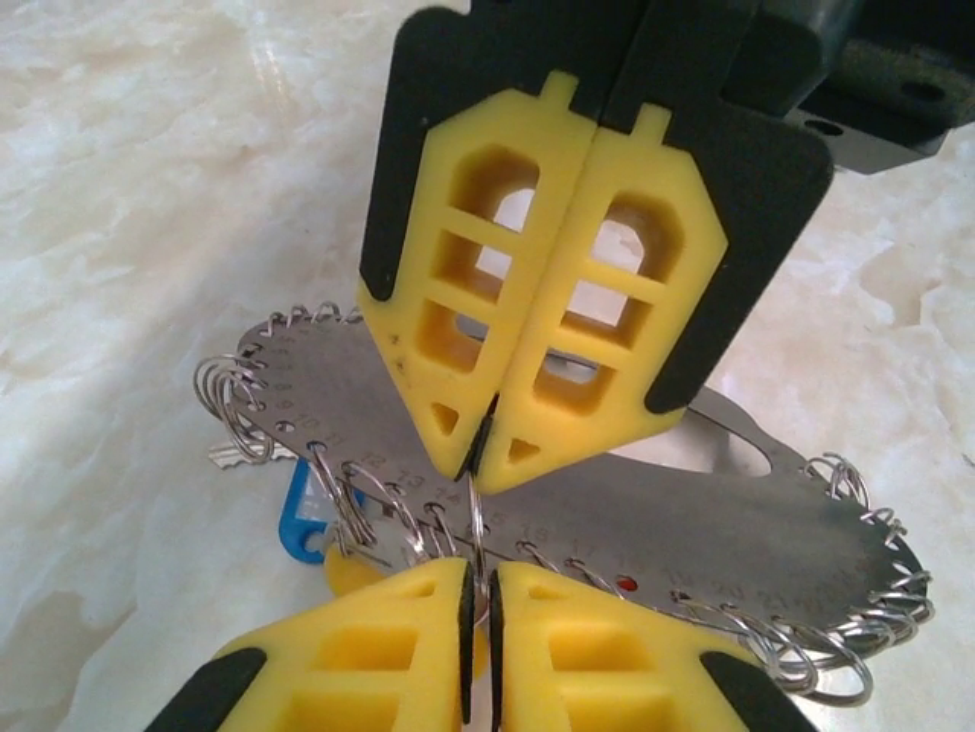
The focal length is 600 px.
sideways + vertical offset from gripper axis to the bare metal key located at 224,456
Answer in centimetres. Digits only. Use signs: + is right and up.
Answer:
-8.1, -3.5
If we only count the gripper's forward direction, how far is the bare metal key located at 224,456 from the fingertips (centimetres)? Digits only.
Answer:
8.7
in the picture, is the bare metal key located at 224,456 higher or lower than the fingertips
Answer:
higher
